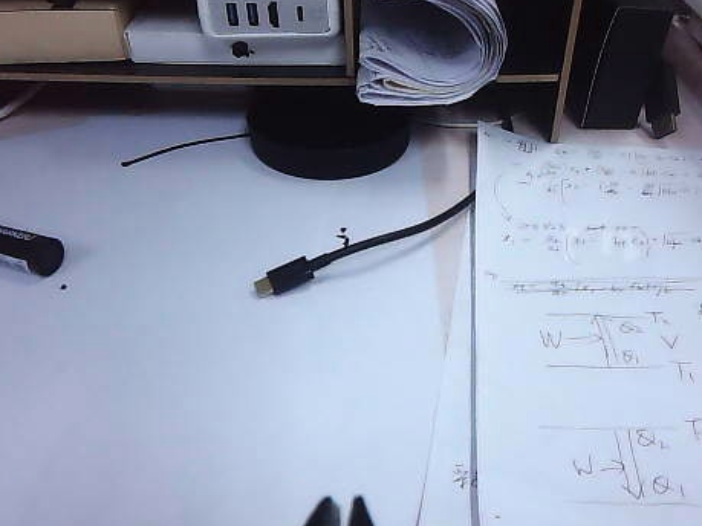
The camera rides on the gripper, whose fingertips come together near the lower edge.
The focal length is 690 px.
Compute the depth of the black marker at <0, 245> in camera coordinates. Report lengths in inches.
12.4 inches
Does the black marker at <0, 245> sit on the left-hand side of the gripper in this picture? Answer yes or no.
yes
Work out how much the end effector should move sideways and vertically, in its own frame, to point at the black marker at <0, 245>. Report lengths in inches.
left by 7.1 inches, then down by 3.4 inches
